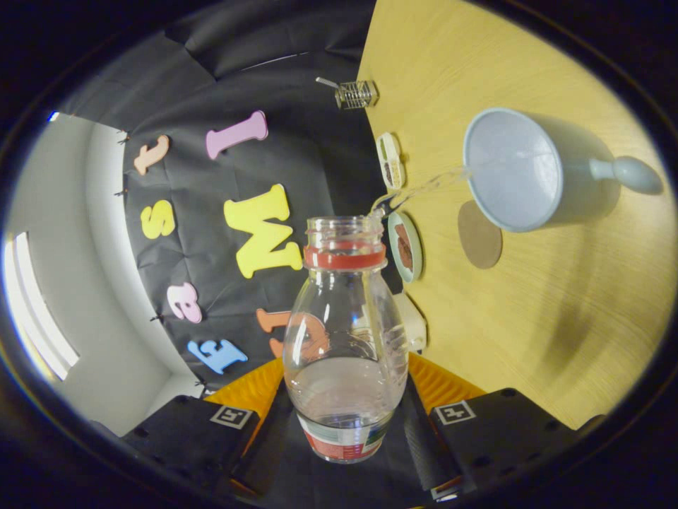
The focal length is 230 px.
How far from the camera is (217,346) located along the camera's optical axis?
2.908ft

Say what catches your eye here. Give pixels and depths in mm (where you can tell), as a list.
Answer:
- table [590,297]
- coaster [479,235]: 258 mm
- bottle [345,339]: 87 mm
- cup [513,170]

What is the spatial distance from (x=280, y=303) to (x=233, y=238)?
34.0 centimetres

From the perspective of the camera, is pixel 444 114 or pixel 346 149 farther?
pixel 346 149

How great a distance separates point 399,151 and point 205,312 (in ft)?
3.301

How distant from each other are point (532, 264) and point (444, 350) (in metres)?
0.378

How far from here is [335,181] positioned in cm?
75.1

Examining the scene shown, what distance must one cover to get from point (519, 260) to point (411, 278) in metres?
0.372

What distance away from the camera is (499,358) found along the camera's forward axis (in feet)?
0.753

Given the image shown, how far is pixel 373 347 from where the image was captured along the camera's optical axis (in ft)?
0.286

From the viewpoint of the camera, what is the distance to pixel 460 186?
0.871 ft

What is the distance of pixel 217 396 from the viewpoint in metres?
0.073

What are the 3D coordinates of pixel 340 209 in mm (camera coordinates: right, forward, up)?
(3, 772, 177)

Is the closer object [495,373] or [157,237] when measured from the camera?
[495,373]

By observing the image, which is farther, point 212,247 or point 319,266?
point 212,247

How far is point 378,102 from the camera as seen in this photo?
1.387 feet

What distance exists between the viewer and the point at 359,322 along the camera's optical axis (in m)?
0.088

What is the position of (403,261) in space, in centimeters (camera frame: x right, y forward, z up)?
(17.3, 59.2, -2.0)
